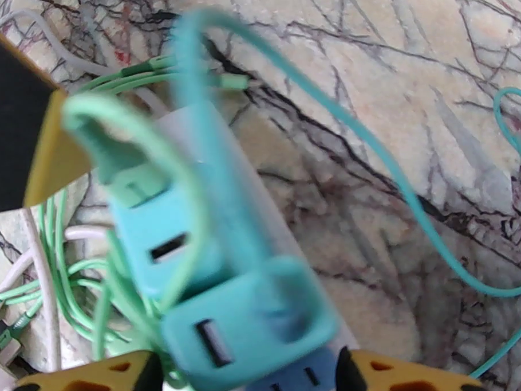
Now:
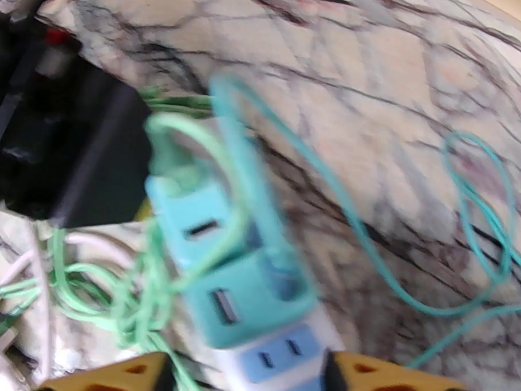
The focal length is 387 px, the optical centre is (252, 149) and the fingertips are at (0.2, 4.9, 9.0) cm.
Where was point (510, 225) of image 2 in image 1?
out of view
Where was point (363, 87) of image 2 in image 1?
[401, 45]
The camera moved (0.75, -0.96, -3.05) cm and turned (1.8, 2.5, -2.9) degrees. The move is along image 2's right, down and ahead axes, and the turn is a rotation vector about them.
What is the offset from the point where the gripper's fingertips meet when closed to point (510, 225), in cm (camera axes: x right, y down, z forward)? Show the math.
Same point in image 1: out of view, so can't triangulate
Depth by eye: about 18.7 cm
Right of the camera: about 15.5 cm
Down from the camera: about 4.5 cm
From the fingertips = (right, down, depth) - fingertips = (15.5, 4.5, 18.7) - (0.2, 4.9, 9.0) = (15.3, -0.4, 9.7) cm
Between the fingers? no
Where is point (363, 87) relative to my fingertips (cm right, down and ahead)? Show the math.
Same point in image 1: (401, 45)
Lens distortion: too large to triangulate
Depth by eye: about 24.3 cm
Right of the camera: about 7.3 cm
Down from the camera: about -4.1 cm
From the fingertips = (right, down, depth) - fingertips = (7.3, -4.1, 24.3) - (0.2, 4.9, 9.0) = (7.1, -9.0, 15.3) cm
Between the fingers? no
